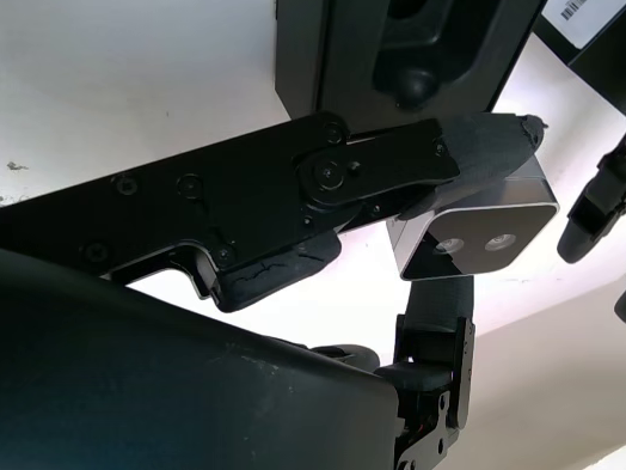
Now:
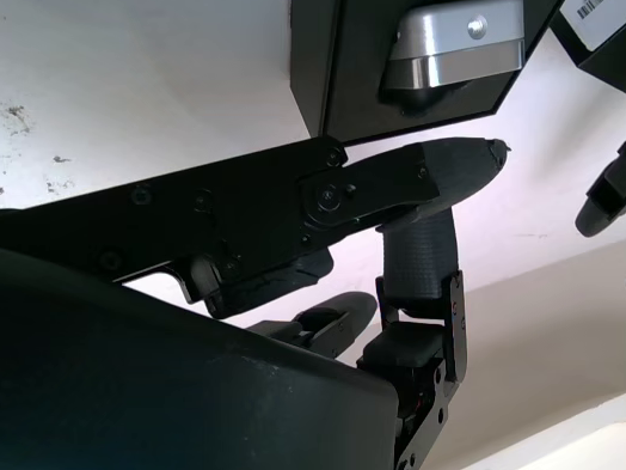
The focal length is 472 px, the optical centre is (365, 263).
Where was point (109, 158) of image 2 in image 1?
[72, 167]
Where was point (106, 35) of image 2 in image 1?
[74, 10]
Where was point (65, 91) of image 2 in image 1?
[23, 78]
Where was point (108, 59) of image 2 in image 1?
[75, 41]
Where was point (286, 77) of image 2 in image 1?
[270, 78]
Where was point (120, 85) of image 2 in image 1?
[88, 75]
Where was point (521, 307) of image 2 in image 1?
[506, 362]
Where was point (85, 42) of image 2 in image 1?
[49, 17]
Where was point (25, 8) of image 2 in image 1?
out of view
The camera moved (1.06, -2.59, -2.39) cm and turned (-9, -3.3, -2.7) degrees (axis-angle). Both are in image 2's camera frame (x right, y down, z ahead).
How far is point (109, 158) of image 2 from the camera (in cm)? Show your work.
Match in image 1: (72, 167)
Lens distortion: small
With the camera's turn undone = (72, 167) rotated by (9, 3.3, 2.7) degrees = (102, 78)
Shift in y = 78 - 158 = -80 px
Pixels from centre = 78 - 263 = -185 px
Depth = (focal length * move down - pixels from centre * move ahead) / shift = (472 * (-2.59) - (-185) * (-2.39)) / (-80) = (-1222.48 - 442.15) / (-80) = -1664.63 / (-80) = 20.8 cm
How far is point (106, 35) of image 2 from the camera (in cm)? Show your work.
Match in image 1: (74, 10)
Lens distortion: small
With the camera's turn undone = (74, 10) rotated by (9, 3.3, 2.7) degrees = (97, -98)
Shift in y = -98 - 35 = -133 px
Pixels from centre = -98 - 263 = -361 px
Depth = (focal length * move down - pixels from centre * move ahead) / shift = (472 * (-2.59) - (-361) * (-2.39)) / (-133) = (-1222.48 - 862.79) / (-133) = -2085.27 / (-133) = 15.7 cm
